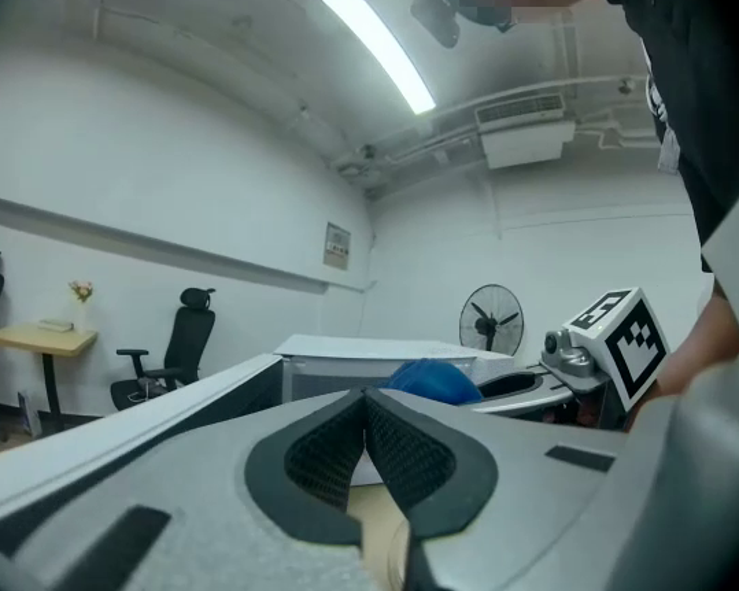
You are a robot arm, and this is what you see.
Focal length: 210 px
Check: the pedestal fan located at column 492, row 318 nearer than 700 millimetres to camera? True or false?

False

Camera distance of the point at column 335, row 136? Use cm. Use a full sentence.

The point at column 335, row 136 sits 202.5 centimetres from the camera.

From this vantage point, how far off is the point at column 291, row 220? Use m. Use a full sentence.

The point at column 291, row 220 sits 2.035 metres from the camera.

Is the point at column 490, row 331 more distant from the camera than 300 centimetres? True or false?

False

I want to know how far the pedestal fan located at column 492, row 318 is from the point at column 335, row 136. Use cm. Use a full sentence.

The 3D distance between the pedestal fan located at column 492, row 318 and the point at column 335, row 136 comes to 259.1 centimetres.

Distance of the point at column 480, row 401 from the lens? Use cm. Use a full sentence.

In camera coordinates, the point at column 480, row 401 has a depth of 15.1 centimetres.

